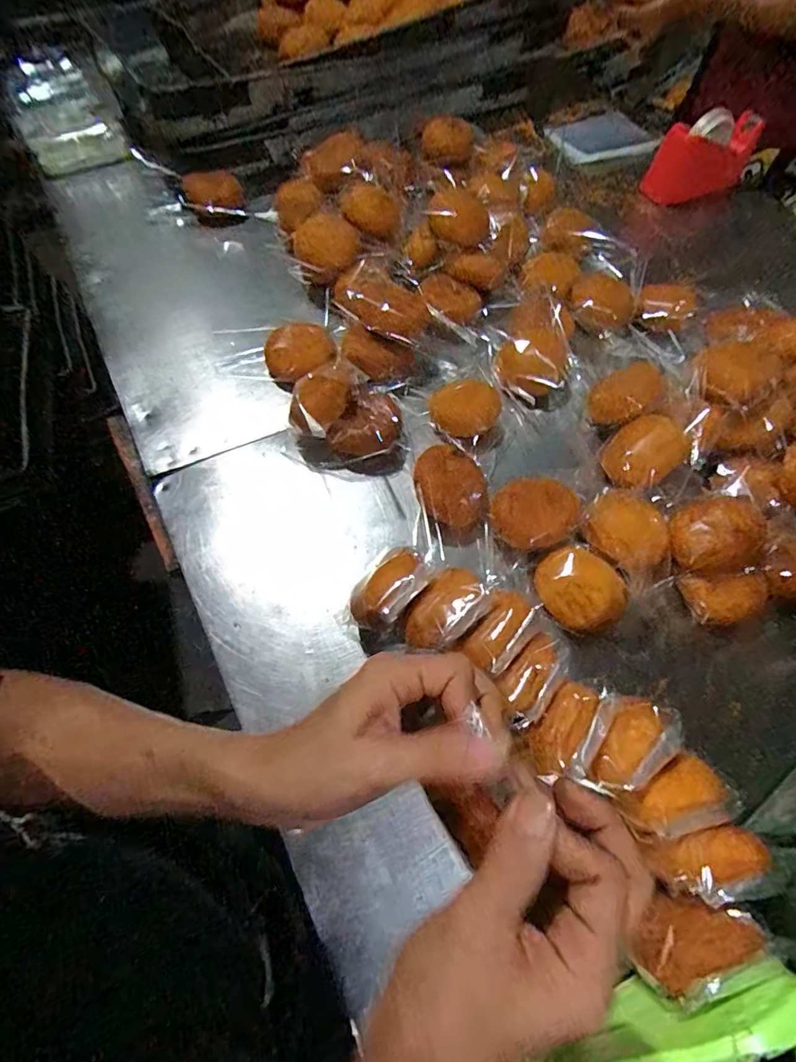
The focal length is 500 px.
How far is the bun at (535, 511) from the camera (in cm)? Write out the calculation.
Edges: (489, 515), (582, 515)
Physical span ~ 10.3 cm
Span in the image = 582 - 489 = 93 px
Depth = focal length * physical span / span in the image = 500 * 10.3 / 93 = 55.4 cm
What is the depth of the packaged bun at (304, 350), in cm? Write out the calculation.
Edges: (263, 354), (336, 354)
Physical span ~ 9.5 cm
Span in the image = 336 - 263 = 73 px
Depth = focal length * physical span / span in the image = 500 * 9.5 / 73 = 65.1 cm
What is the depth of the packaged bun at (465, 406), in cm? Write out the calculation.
Edges: (428, 409), (501, 409)
Physical span ~ 9.2 cm
Span in the image = 501 - 428 = 73 px
Depth = focal length * physical span / span in the image = 500 * 9.2 / 73 = 63.0 cm
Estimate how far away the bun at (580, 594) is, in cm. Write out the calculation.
Edges: (548, 554), (612, 623)
Physical span ~ 9.9 cm
Span in the image = sqrt((612 - 548)**2 + (623 - 554)**2) = 94 px
Depth = focal length * physical span / span in the image = 500 * 9.9 / 94 = 52.7 cm
